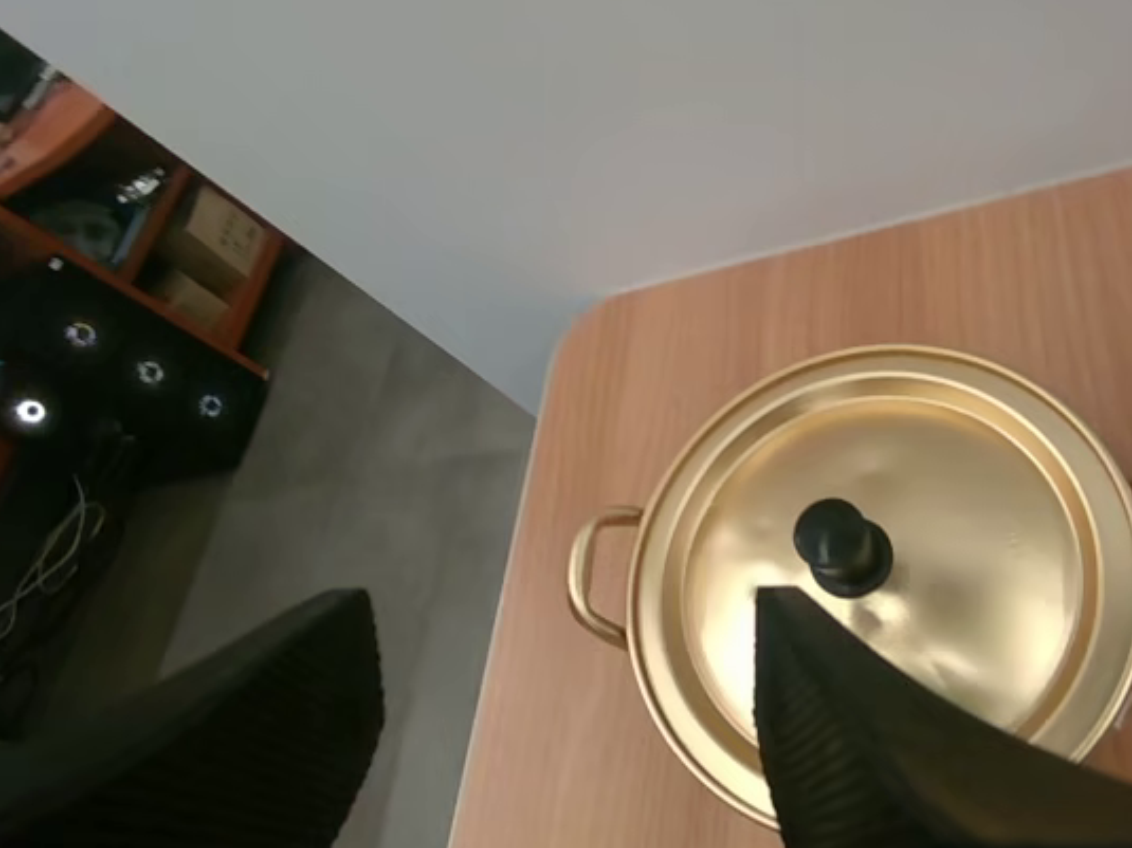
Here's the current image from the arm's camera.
1. Quick one: depth of the lid?
0.258 m, roughly.
2. Can you tell whether the black knob is broader than 0.06 m? Reply YES or NO.
NO
3. How far is the black knob from me, looking through this camera?
About 0.247 m.
